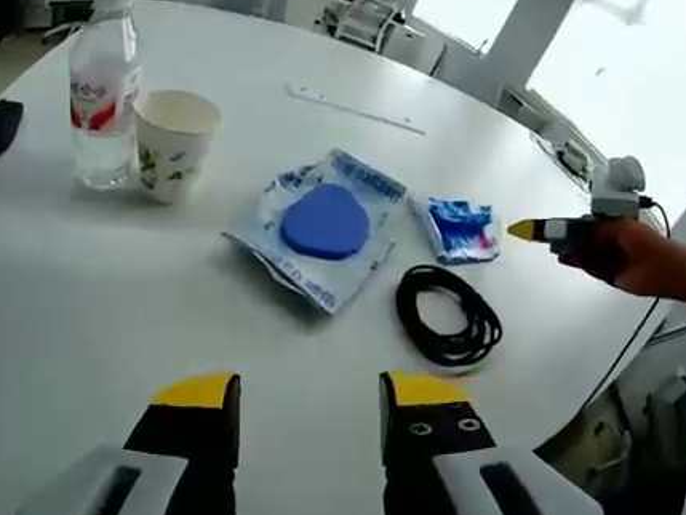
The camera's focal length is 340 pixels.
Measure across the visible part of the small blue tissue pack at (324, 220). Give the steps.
Physical size ≈ 13.0 cm
Opposite edges: (273, 179), (379, 264)
Size in the image = √((379 − 273)² + (264 − 179)²) = 136 px
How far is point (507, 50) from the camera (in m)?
2.472
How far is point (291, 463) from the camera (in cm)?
16.7
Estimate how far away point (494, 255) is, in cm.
40.3
